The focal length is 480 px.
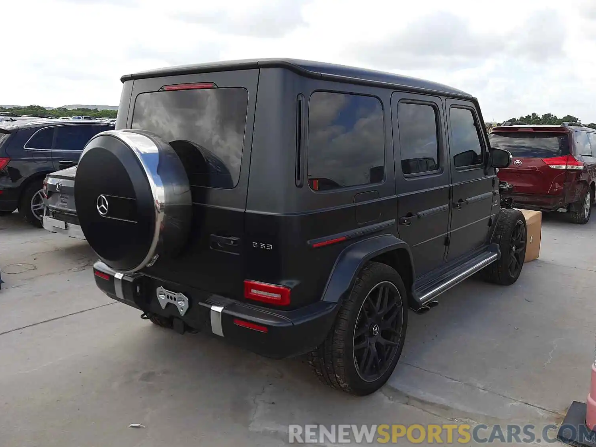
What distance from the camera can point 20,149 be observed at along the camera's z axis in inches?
291

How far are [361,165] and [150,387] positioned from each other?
202 cm

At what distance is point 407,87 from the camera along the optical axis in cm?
348

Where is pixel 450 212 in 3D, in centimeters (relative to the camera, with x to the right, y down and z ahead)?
(129, -10, 406)

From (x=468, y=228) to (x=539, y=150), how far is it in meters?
4.74

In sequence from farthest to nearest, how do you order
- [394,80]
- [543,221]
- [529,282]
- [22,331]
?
[543,221]
[529,282]
[22,331]
[394,80]

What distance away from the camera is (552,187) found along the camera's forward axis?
26.7 ft

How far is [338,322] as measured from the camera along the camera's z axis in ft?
9.33

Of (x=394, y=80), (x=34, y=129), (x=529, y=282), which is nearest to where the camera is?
(x=394, y=80)

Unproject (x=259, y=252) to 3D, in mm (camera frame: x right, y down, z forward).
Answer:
(-208, 155, 2574)

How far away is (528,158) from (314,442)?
719 cm

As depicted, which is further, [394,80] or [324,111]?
[394,80]

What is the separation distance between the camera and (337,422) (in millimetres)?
2902

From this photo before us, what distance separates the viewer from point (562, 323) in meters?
4.34

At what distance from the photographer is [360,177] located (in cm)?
302

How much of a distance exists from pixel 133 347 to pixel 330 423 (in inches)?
68.0

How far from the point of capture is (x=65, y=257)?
20.0ft

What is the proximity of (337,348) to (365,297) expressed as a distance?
35 centimetres

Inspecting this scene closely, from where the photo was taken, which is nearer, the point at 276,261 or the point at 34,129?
the point at 276,261

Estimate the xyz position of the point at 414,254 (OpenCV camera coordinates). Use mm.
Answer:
(882, 233, 3619)

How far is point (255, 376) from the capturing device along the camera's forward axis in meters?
3.36

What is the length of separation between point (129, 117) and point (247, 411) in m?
2.11
